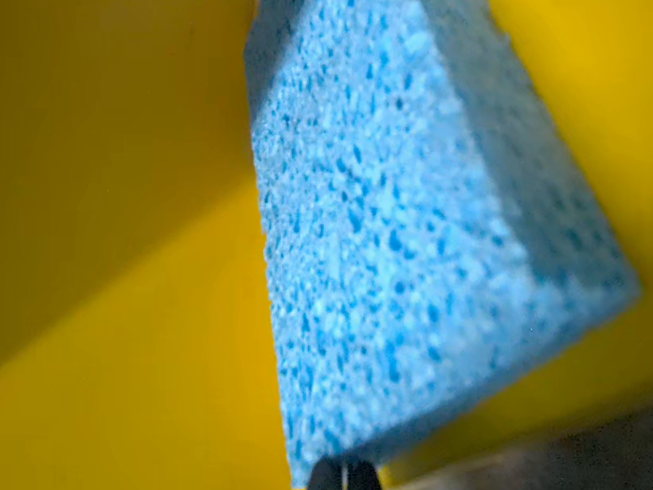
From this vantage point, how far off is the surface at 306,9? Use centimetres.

Its depth is about 11.6 cm.

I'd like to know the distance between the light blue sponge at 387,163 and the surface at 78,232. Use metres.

About 0.112 m.

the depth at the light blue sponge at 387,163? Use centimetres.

Roughly 8.0 cm from the viewpoint.

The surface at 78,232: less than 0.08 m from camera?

No.

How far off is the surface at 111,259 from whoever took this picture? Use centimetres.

15.8 cm, roughly.

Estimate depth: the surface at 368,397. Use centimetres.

The camera is 8.4 cm from the surface at 368,397.

